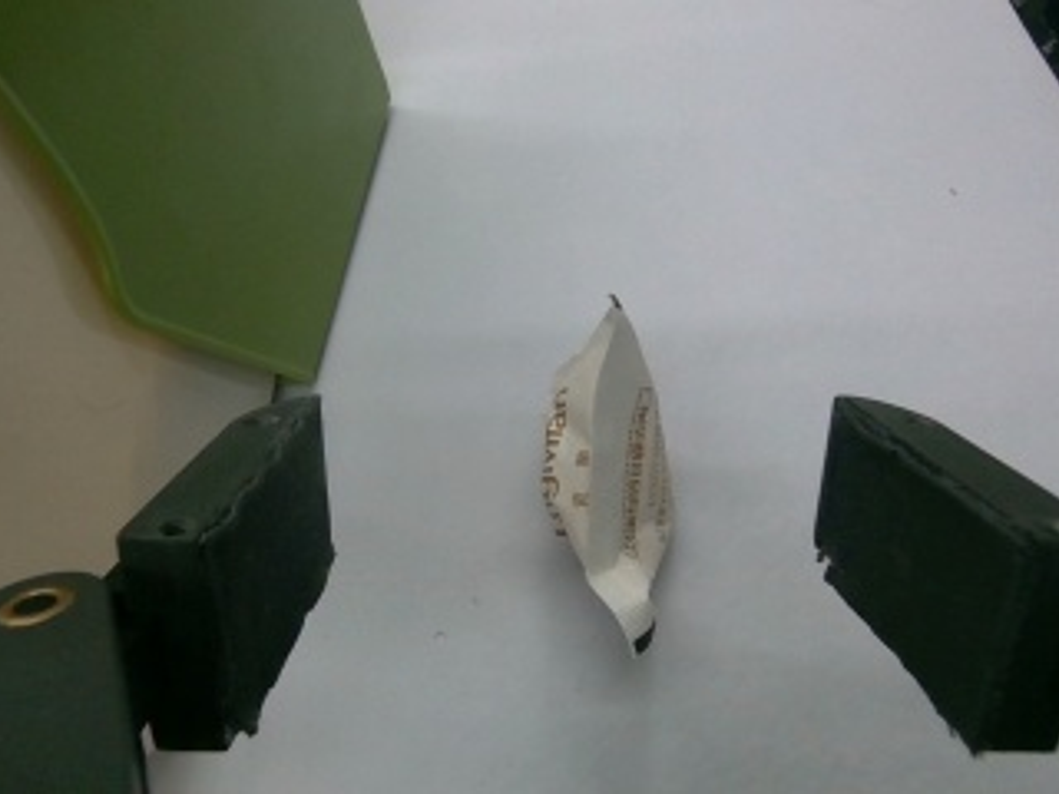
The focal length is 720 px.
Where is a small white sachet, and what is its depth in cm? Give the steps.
Position in the image: (613, 471)
Opposite edges: (586, 349), (628, 644)
Apparent span = sqrt((628 - 586)^2 + (644 - 349)^2) = 298 px
True span: about 5.4 cm
Depth = focal length * true span / apparent span = 720 * 5.4 / 298 = 13.0 cm
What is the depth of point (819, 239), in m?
0.191
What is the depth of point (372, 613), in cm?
15.5
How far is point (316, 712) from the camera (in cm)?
14.5
